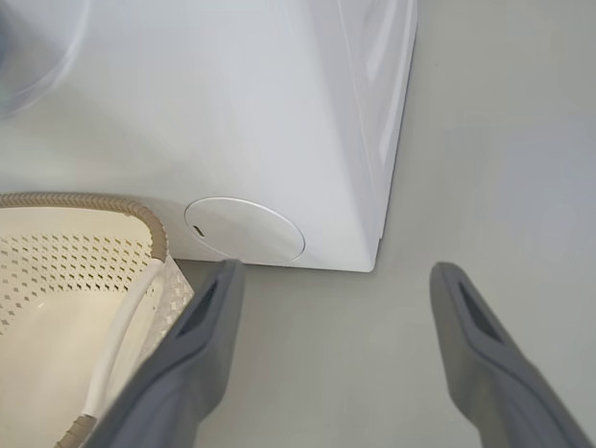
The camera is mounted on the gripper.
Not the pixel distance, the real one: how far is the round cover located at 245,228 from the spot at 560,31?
43.4 cm
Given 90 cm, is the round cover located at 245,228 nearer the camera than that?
yes
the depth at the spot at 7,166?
38.3 cm
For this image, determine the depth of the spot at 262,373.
38.4 cm
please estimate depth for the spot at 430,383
34.3 cm
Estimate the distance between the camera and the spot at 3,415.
43.8 cm
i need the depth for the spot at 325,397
35.9 cm
